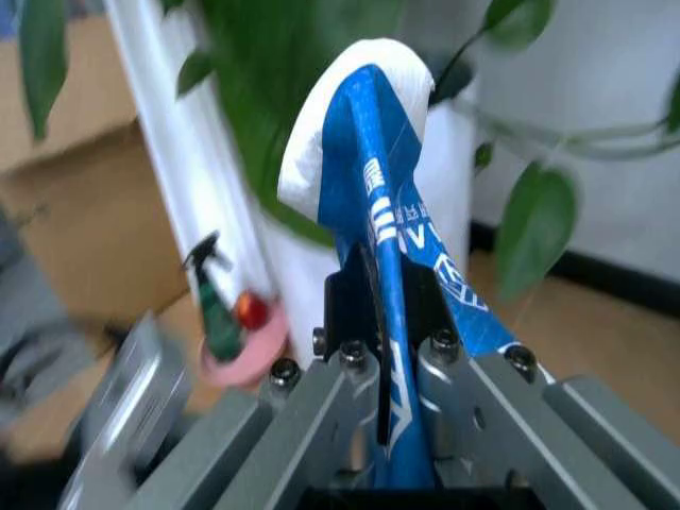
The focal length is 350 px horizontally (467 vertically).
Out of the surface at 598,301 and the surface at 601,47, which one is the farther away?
surface at 598,301
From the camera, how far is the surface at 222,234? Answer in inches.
32.9
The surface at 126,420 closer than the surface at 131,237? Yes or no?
Yes
